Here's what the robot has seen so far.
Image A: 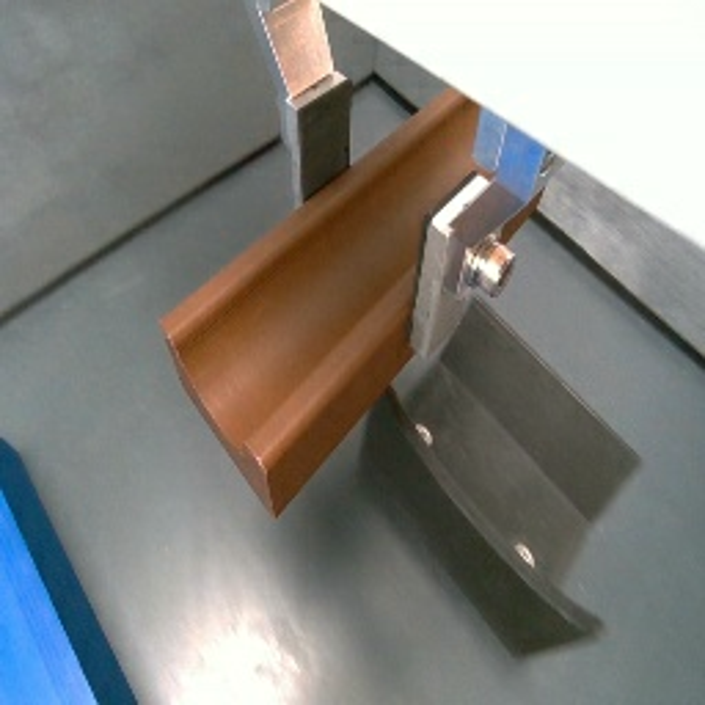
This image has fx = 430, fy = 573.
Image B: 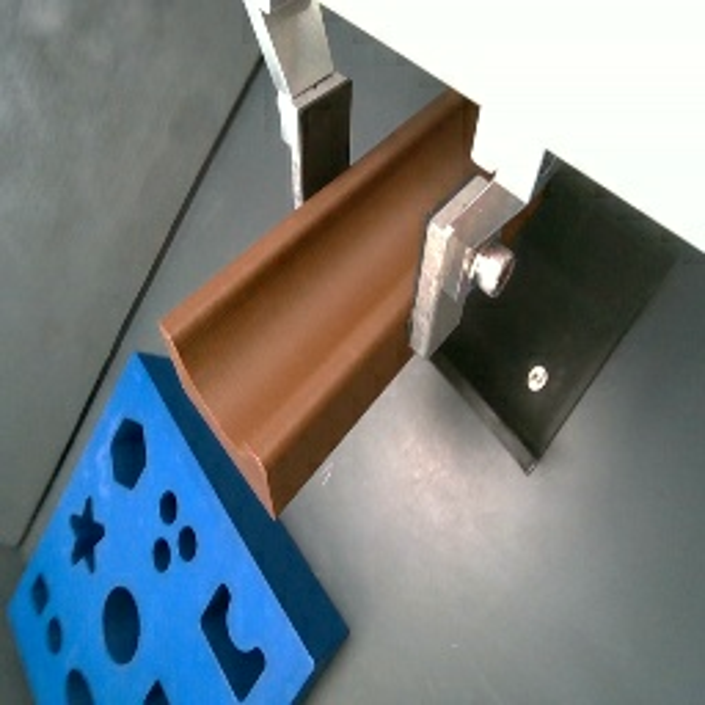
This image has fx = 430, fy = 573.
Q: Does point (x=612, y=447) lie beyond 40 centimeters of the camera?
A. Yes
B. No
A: B. No
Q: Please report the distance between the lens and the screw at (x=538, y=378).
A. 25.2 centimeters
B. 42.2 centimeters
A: A. 25.2 centimeters
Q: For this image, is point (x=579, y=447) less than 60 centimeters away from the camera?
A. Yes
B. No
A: A. Yes
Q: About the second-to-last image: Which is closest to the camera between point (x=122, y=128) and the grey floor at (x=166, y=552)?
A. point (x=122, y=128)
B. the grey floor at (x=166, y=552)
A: B. the grey floor at (x=166, y=552)
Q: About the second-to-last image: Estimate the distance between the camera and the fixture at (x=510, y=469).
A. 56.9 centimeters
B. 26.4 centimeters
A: B. 26.4 centimeters
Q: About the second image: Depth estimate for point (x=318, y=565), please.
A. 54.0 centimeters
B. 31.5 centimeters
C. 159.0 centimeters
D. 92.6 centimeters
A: B. 31.5 centimeters
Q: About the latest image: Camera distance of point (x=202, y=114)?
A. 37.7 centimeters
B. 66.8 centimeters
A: A. 37.7 centimeters
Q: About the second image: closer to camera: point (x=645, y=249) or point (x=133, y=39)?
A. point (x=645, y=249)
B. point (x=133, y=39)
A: A. point (x=645, y=249)
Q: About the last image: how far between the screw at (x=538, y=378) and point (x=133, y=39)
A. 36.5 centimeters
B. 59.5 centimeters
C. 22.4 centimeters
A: A. 36.5 centimeters
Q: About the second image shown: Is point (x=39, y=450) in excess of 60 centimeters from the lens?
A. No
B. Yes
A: A. No
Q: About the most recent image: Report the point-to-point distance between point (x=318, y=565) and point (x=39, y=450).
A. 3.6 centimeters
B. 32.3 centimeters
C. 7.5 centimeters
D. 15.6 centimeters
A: B. 32.3 centimeters
